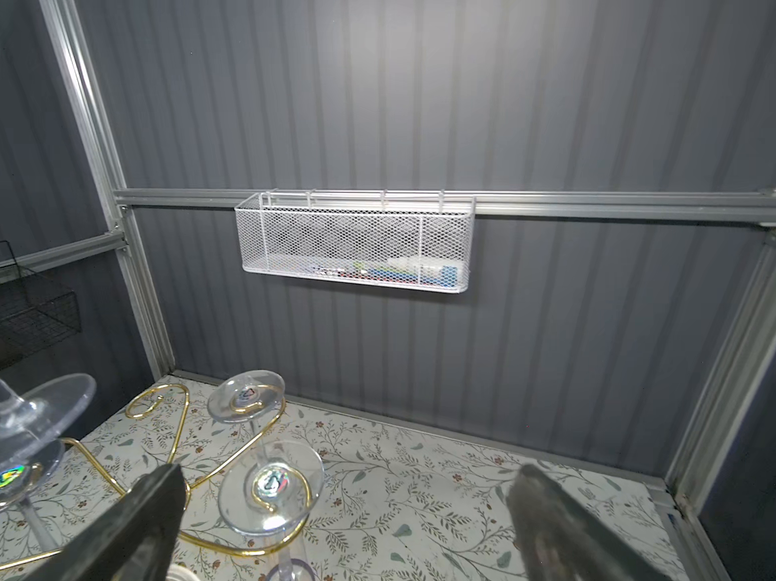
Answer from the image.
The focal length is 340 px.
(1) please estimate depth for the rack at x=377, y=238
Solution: About 55.2 cm.
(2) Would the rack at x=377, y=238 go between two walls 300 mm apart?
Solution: Yes.
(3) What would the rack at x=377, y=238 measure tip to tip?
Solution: About 38.8 cm.
